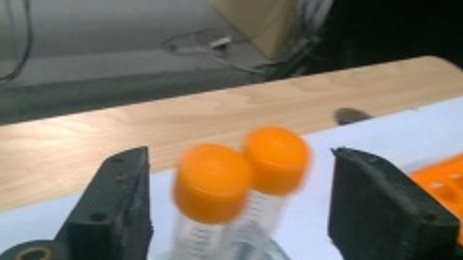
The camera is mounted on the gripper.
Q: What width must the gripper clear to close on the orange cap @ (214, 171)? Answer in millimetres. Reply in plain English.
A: That'd be about 19mm.
